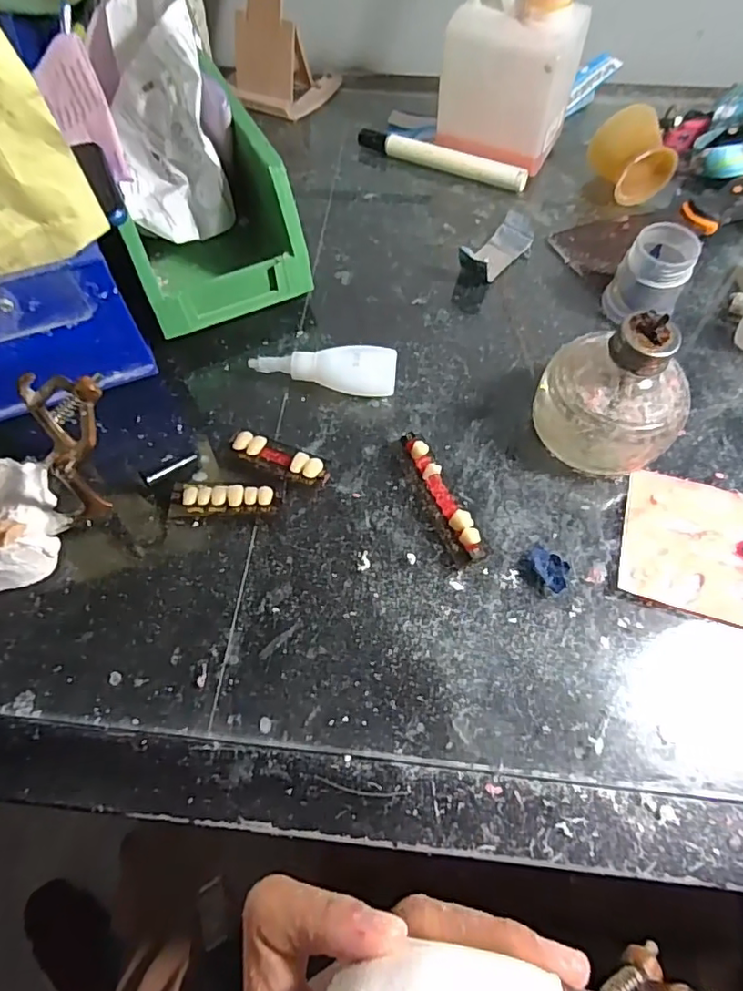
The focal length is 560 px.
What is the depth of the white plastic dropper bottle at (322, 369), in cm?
34.0
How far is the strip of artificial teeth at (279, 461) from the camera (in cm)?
31.6
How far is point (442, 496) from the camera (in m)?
0.298
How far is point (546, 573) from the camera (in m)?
0.280
